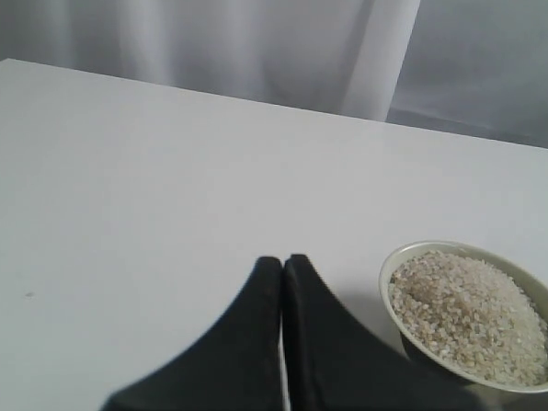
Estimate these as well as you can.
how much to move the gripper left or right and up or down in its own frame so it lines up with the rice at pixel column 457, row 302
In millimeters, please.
117 millimeters to the right / 107 millimeters down

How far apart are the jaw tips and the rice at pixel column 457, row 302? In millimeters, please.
about 221 millimeters

